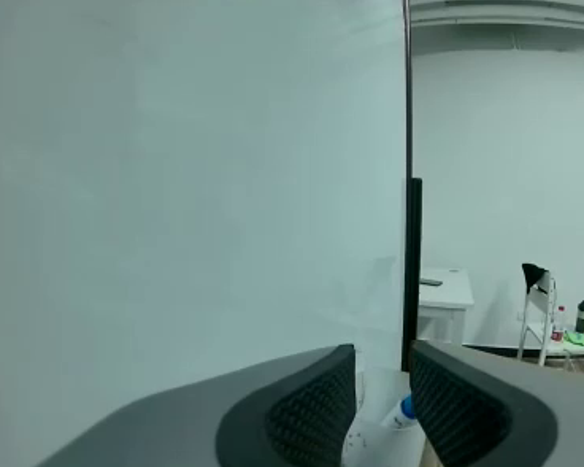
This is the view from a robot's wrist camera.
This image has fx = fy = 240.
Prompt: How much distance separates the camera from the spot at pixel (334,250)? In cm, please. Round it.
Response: about 18 centimeters

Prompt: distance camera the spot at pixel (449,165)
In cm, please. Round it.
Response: about 154 centimeters

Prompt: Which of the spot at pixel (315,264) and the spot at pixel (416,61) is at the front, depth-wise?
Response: the spot at pixel (315,264)

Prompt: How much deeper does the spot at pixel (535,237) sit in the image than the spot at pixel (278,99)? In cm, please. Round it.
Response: about 102 centimeters

